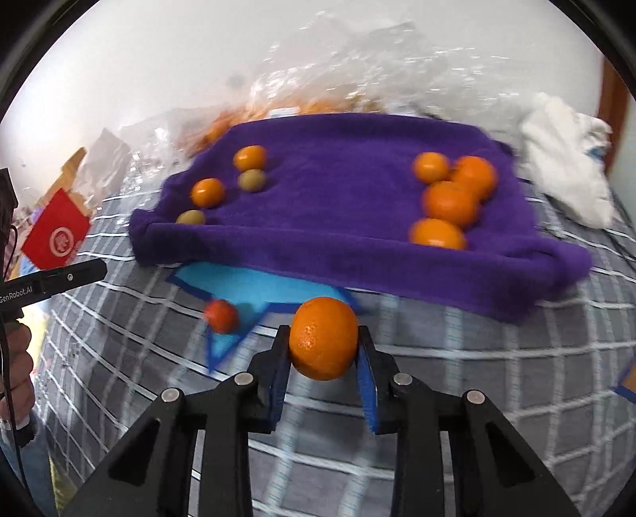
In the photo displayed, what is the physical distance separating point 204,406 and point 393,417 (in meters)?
0.06

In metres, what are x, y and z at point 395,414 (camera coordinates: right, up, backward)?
(0.022, -0.044, -0.064)

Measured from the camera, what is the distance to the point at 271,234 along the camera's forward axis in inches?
5.92

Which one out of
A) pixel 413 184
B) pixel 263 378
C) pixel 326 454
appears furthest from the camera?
pixel 413 184

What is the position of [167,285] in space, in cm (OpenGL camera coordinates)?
(-13.9, -1.3, -18.8)

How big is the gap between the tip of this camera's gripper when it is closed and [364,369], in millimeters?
43

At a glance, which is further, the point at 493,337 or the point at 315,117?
the point at 315,117

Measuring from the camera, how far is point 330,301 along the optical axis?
0.365ft

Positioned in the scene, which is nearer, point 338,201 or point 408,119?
point 338,201

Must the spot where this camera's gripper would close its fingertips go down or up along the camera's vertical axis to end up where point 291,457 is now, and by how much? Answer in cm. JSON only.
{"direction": "down", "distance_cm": 6.4}

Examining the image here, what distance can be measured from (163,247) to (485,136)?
13.76 inches

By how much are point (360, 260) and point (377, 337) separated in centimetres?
4.7

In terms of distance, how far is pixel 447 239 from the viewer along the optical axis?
13.5 centimetres

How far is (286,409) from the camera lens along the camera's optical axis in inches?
4.77

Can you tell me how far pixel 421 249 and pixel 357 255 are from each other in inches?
1.45

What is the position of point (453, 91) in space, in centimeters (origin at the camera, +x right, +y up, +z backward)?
(19.4, 26.6, -25.1)

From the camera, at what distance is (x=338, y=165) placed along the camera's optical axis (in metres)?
0.24

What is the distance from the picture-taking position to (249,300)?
0.548ft

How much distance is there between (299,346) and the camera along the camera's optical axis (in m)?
0.10

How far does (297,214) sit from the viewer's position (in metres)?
0.20

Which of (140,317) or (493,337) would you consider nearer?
(493,337)

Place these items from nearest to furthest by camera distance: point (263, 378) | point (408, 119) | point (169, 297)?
1. point (263, 378)
2. point (169, 297)
3. point (408, 119)

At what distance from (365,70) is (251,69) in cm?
21.5

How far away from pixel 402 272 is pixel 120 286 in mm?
271

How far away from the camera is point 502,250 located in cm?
12.6

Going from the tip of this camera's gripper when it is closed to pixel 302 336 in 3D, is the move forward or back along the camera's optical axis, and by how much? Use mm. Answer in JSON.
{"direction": "back", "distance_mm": 30}

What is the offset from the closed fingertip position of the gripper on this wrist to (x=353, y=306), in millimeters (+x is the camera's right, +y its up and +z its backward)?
(18, 14, -25)
